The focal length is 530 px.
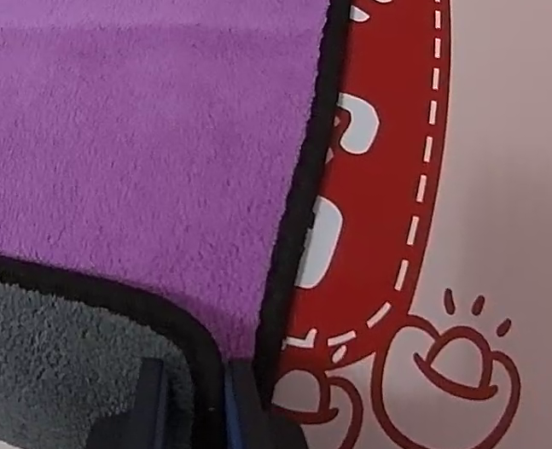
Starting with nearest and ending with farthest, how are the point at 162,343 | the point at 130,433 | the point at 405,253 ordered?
1. the point at 130,433
2. the point at 162,343
3. the point at 405,253

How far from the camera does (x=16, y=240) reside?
0.149 metres

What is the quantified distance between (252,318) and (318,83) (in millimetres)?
77

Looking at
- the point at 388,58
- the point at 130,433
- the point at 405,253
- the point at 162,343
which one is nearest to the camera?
the point at 130,433

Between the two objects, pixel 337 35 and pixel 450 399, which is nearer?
pixel 450 399

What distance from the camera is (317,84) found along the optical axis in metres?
0.163

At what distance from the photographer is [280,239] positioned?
0.147 metres

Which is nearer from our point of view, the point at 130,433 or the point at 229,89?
the point at 130,433

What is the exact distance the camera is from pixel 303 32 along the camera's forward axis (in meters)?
0.170

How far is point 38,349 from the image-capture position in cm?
12.7

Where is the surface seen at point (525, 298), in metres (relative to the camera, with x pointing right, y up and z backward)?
(0.073, -0.021, -0.139)

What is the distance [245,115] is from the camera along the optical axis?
0.160 metres

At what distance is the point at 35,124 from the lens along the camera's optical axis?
16.4 centimetres

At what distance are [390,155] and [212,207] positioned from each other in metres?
0.056

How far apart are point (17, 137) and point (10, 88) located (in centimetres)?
2.4

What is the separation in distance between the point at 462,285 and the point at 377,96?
0.212 ft

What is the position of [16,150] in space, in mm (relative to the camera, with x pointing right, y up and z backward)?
(-88, 26, -161)

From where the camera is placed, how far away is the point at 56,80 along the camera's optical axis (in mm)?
170

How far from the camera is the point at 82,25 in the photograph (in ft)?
0.585

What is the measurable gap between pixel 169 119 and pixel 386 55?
0.249 ft

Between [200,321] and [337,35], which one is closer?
[200,321]

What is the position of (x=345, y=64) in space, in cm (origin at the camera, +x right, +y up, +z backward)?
(2.4, 5.3, -16.8)
